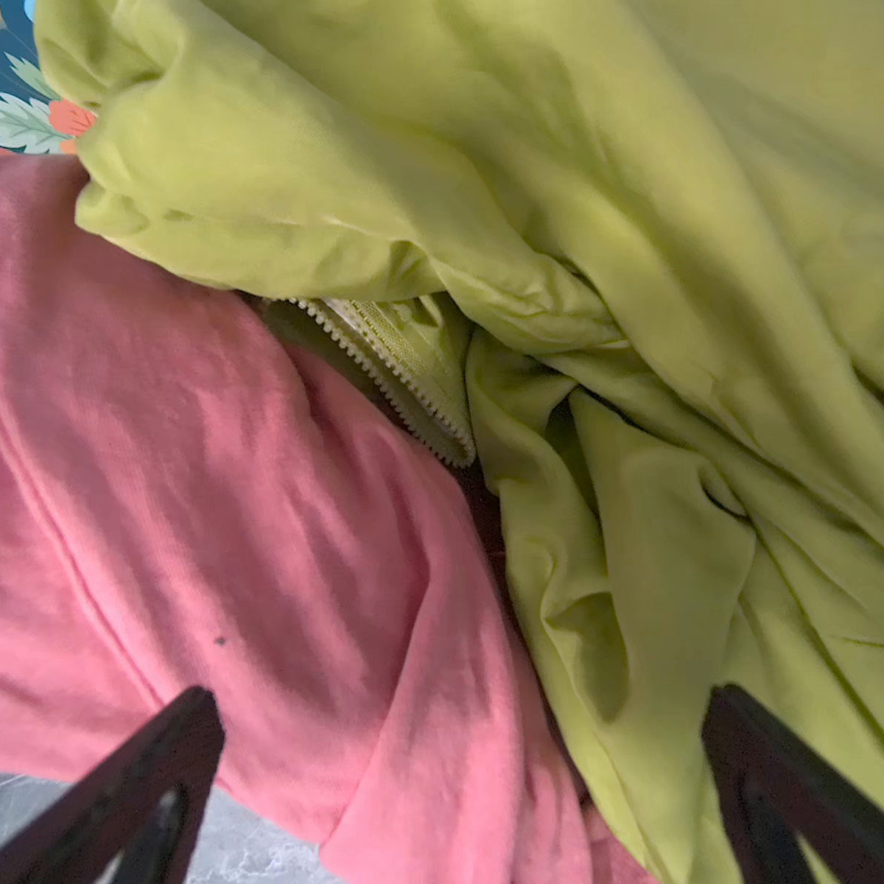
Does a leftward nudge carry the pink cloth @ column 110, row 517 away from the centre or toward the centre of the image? Away from the centre.
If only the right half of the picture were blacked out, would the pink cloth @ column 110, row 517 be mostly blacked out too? No.
